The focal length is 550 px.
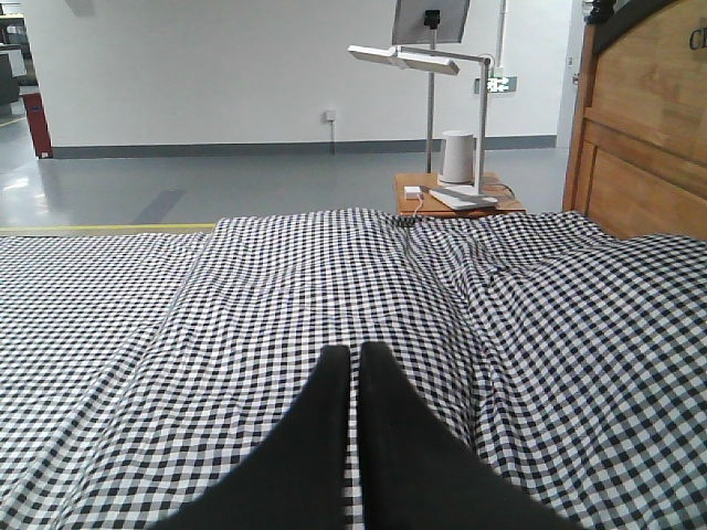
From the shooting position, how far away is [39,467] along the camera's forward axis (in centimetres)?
72.4

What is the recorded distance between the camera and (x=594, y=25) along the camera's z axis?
1423 millimetres

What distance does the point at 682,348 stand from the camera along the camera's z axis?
0.687 m

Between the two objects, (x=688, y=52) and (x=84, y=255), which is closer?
(x=688, y=52)

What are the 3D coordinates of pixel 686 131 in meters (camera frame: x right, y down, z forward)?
(0.614, -0.214, 1.019)

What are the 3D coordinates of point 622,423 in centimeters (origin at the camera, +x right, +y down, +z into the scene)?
(32.5, 21.3, 66.7)

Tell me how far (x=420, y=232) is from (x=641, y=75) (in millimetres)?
605

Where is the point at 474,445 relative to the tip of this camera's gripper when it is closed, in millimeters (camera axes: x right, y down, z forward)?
(157, 228, 595)

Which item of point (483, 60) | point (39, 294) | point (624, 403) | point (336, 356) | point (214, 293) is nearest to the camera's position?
point (336, 356)

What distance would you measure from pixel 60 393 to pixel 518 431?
0.713 metres

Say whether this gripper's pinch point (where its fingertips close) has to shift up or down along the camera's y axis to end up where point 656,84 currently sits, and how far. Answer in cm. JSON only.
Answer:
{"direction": "up", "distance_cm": 36.2}

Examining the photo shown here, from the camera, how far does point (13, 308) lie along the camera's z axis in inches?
46.18

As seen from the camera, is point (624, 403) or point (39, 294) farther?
point (39, 294)

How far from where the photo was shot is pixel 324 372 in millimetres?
104

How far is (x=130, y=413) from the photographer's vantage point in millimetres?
725

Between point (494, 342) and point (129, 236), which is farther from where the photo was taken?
point (129, 236)

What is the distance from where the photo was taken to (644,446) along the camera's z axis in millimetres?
633

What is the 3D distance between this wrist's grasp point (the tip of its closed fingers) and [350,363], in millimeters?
18

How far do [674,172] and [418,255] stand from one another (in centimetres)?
53.2

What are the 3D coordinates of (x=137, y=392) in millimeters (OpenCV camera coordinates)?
(-301, 202, 768)

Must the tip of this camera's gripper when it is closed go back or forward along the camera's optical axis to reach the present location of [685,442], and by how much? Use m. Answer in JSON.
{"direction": "forward", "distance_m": 0.488}

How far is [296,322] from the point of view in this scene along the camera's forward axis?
0.919m

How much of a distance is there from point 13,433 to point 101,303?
41.2 cm

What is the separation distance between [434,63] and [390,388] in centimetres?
147.3

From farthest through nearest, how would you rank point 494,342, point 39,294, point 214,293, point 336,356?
point 39,294 → point 214,293 → point 494,342 → point 336,356

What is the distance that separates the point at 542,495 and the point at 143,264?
1.072 metres

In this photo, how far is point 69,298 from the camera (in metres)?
1.211
